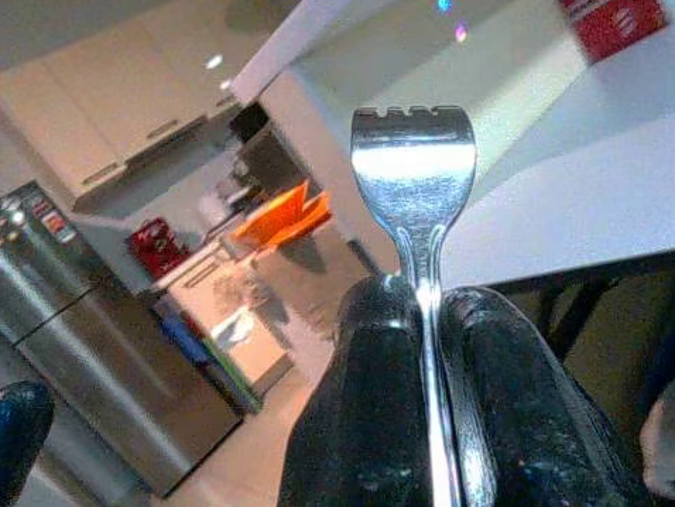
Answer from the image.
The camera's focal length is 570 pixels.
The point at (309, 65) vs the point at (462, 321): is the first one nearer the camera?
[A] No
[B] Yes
A

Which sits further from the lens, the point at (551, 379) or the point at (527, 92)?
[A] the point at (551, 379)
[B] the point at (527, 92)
B

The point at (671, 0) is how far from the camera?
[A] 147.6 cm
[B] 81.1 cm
B

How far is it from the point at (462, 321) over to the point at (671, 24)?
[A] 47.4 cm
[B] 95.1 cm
B

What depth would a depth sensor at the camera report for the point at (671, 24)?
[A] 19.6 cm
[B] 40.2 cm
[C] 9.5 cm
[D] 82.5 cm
D

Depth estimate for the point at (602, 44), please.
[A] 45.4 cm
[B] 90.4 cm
B

